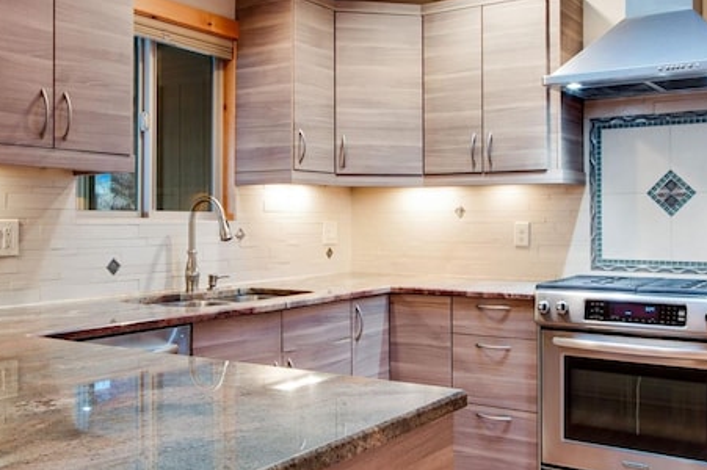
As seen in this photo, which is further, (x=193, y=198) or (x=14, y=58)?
(x=193, y=198)

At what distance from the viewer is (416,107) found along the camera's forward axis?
383cm

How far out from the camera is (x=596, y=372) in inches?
120

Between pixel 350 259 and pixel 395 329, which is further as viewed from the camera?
pixel 350 259

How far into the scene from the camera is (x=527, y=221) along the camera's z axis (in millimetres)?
3856

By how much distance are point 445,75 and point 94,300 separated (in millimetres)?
1904

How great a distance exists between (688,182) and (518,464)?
142 centimetres

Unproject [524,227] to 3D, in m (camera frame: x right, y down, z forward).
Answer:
(0.83, -0.03, 3.86)

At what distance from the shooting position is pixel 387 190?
169 inches

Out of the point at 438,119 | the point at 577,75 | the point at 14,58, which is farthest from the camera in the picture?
the point at 438,119

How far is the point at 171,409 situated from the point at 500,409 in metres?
2.38

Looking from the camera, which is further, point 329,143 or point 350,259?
point 350,259

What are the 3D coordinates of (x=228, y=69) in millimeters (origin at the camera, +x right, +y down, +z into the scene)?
(-590, -777, 3733)

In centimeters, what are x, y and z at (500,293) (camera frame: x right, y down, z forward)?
(61, 24, 326)

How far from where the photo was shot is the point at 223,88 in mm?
3724

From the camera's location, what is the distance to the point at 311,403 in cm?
118

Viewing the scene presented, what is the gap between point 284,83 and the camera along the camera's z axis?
140 inches

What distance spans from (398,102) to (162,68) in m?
1.12

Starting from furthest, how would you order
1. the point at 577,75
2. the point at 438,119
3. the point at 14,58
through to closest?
the point at 438,119
the point at 577,75
the point at 14,58

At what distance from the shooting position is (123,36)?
2.72 metres

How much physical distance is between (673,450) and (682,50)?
59.0 inches

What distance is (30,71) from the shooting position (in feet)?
7.92

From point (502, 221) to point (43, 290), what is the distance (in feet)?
7.17
